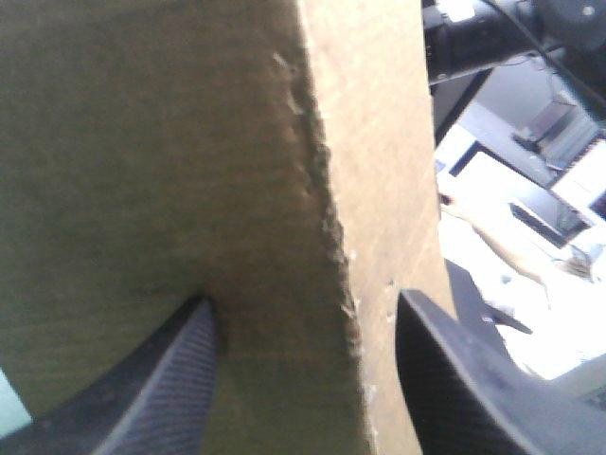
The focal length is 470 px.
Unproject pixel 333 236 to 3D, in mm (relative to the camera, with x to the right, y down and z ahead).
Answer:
(8, 7, 105)

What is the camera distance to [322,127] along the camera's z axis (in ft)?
0.318

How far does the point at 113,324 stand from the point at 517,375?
102mm

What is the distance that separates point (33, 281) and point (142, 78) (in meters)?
0.069

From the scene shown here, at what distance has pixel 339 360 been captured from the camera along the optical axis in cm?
11.7

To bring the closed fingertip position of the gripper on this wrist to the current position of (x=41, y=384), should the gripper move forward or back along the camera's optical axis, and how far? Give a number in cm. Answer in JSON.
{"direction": "forward", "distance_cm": 2.8}

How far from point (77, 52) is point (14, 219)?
5.0cm

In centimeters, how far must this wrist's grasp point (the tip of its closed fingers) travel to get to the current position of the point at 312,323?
0.6

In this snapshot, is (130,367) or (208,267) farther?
(208,267)

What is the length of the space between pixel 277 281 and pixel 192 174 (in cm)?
3.2

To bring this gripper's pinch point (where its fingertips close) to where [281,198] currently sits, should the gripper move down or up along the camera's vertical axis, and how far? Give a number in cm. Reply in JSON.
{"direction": "up", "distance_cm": 3.3}

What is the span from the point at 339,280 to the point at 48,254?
3.05 inches

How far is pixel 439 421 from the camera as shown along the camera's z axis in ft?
0.293

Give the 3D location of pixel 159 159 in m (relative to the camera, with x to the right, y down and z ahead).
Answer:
(-0.032, -0.010, 0.106)

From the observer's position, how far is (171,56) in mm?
96

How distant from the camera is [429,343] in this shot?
3.66 inches

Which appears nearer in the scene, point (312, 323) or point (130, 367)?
point (130, 367)

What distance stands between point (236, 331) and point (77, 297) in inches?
1.79

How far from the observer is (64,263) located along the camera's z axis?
0.410 feet

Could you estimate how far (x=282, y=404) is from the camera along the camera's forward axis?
5.04 inches

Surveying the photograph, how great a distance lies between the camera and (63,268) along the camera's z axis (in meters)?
0.126

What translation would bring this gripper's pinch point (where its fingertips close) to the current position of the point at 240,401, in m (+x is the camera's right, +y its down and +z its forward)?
(-0.018, 0.023, 0.011)

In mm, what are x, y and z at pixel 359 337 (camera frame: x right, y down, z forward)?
(15, 33, 117)

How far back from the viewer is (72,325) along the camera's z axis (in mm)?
134
